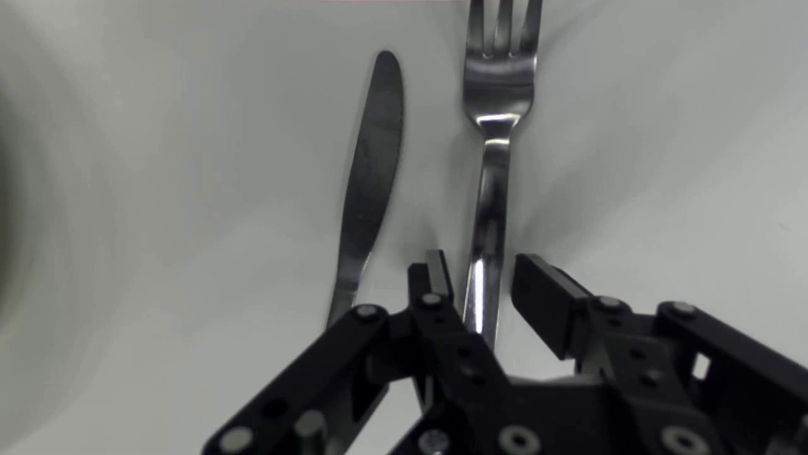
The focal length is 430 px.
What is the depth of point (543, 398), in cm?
8.6
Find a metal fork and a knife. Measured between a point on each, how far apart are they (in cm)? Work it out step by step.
Metal fork: pixel (500, 70), depth ~ 15.2 cm
Knife: pixel (374, 165), depth ~ 16.6 cm
Offset across the image ~ 5.5 cm
Depth offset = 16.6 - 15.2 = 1.4 cm
Total distance = sqrt(offset across the image**2 + depth offset**2) = sqrt(5.5**2 + 1.4**2) = 5.7 cm
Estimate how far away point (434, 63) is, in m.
0.16
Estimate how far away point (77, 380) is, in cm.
20.5
